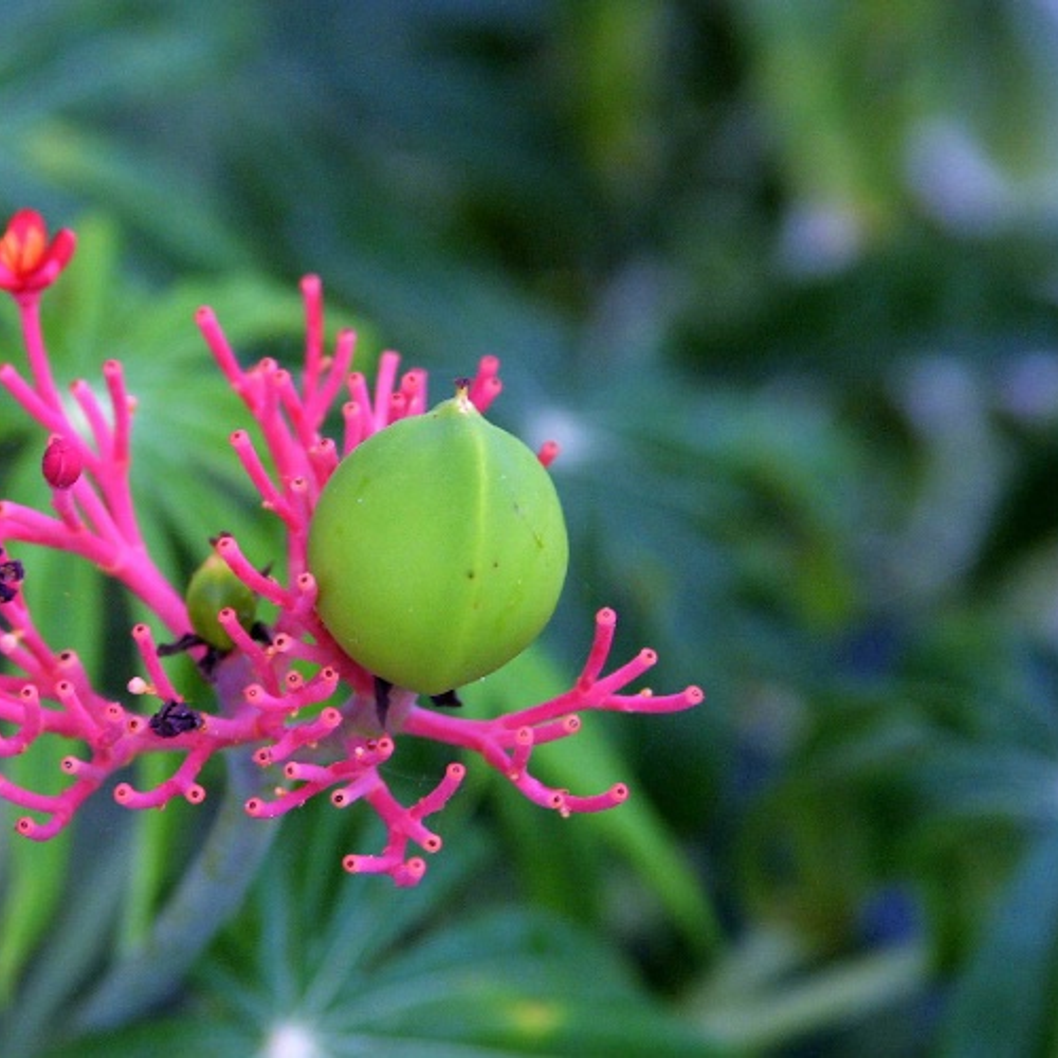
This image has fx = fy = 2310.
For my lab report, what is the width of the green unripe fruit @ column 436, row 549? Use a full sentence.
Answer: The physical width of the green unripe fruit @ column 436, row 549 comes out to 2.6 centimeters.
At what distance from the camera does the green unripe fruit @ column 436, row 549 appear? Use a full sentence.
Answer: In this image, the depth of the green unripe fruit @ column 436, row 549 is roughly 19.9 centimeters.
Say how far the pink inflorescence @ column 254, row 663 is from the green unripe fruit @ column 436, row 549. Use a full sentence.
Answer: From the pink inflorescence @ column 254, row 663 to the green unripe fruit @ column 436, row 549 it is 2.1 centimeters.
